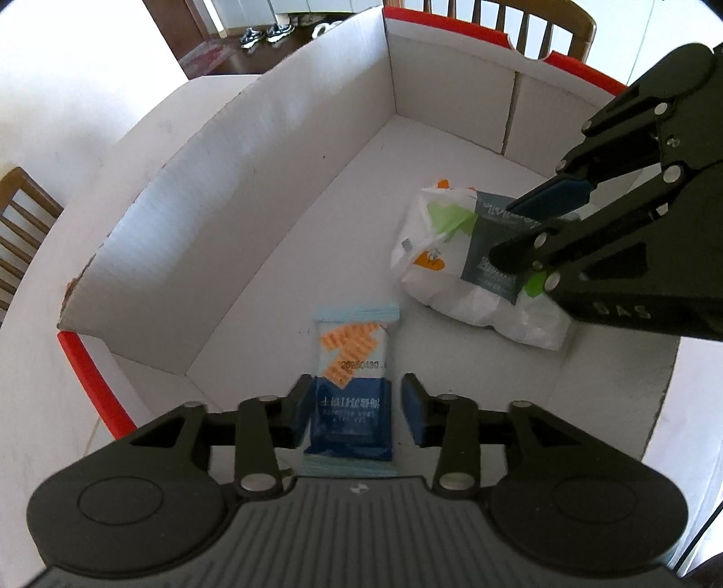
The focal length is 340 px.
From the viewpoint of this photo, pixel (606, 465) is 5.3 cm away.
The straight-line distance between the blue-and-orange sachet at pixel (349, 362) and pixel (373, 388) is 1.9 cm.
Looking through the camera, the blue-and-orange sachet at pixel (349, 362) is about 18.1 cm away.
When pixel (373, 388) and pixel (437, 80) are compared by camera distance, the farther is pixel (437, 80).
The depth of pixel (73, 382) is 22.6 cm.
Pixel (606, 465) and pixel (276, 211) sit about 21.9 cm from each other.
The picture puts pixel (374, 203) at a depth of 23.6 cm.
